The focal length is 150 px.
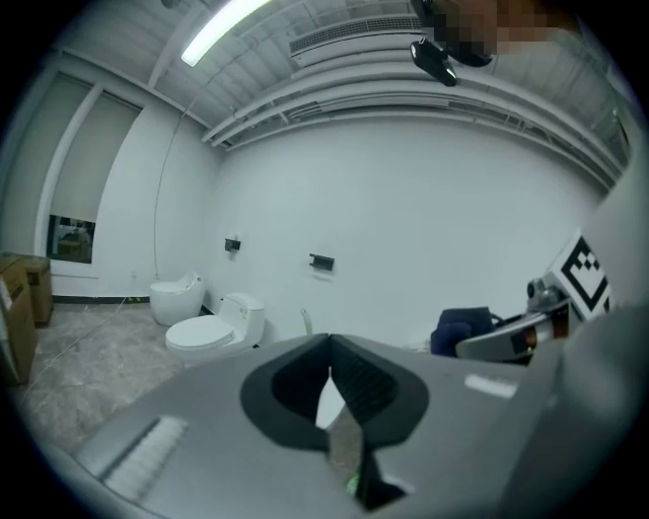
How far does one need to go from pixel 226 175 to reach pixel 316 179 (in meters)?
1.737

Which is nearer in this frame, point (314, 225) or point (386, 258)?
point (386, 258)

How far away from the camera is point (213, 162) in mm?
1970

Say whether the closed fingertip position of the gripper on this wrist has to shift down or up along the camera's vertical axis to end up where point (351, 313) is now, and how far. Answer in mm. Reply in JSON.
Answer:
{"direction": "down", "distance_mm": 361}

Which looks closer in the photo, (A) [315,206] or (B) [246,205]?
(A) [315,206]

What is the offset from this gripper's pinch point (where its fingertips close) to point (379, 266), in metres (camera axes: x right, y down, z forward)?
(0.365, 0.001, 0.945)

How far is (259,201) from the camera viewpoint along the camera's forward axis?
5.222 feet

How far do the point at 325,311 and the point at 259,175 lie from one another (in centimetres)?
173.1

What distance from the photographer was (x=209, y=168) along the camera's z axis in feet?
6.362

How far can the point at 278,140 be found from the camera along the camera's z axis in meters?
1.621

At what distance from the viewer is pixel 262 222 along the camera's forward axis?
5.025 ft

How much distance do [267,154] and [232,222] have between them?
0.982 meters

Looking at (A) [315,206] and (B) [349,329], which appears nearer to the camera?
(B) [349,329]

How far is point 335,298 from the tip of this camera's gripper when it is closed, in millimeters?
1078

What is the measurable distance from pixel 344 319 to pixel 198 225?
2587 millimetres

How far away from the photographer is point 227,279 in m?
1.676

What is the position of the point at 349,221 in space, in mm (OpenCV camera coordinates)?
(171, -292, 1172)

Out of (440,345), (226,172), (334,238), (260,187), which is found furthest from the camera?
(226,172)

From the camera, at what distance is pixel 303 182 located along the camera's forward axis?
4.525ft

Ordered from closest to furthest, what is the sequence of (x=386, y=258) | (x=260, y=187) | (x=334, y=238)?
(x=386, y=258), (x=334, y=238), (x=260, y=187)

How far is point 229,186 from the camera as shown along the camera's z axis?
6.228 ft

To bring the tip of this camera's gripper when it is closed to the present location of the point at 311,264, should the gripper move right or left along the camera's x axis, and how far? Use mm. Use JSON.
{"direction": "left", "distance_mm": 133}

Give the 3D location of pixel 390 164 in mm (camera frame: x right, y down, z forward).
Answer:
(521, -773, 1087)

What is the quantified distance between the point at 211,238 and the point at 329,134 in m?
2.093

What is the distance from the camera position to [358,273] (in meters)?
1.108

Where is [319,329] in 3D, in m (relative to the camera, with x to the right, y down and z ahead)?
(-0.062, 0.584, 1.172)

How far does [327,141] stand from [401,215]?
1086mm
